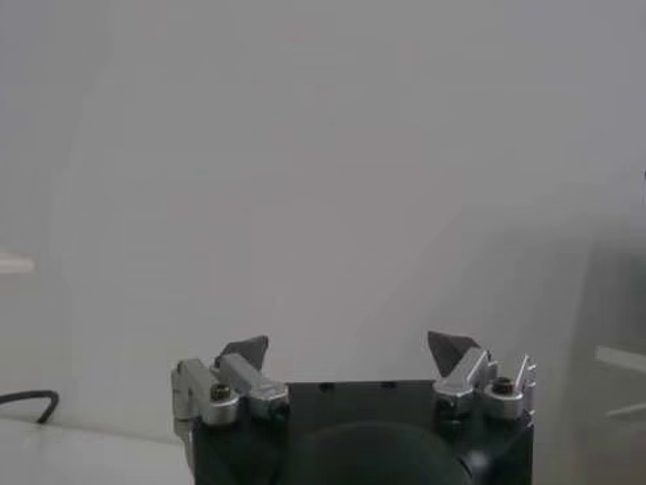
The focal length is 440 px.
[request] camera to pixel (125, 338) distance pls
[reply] 19.2 inches
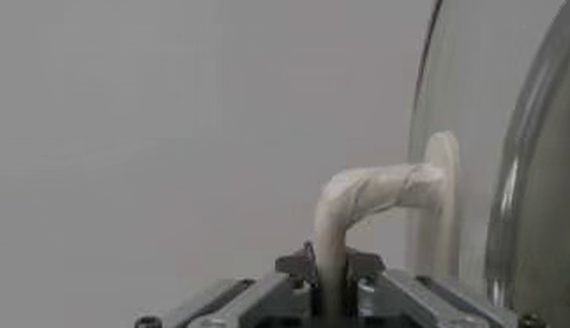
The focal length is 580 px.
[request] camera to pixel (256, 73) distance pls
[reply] 19.7 inches
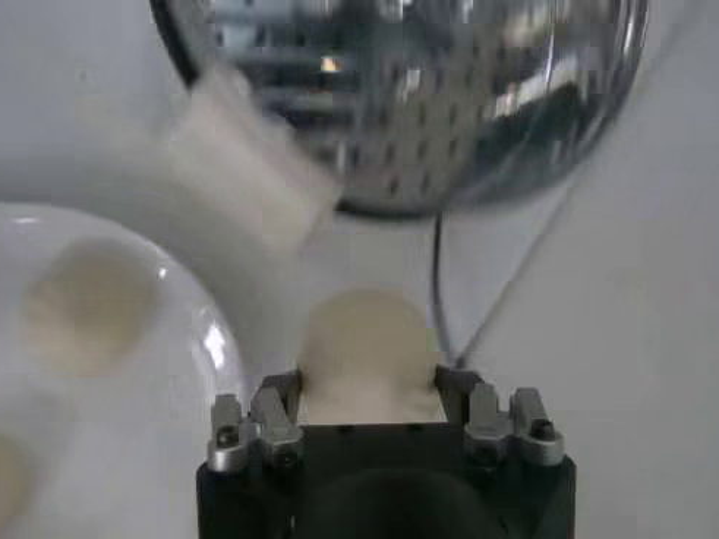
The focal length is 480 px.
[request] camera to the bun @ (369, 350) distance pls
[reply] 9.2 inches
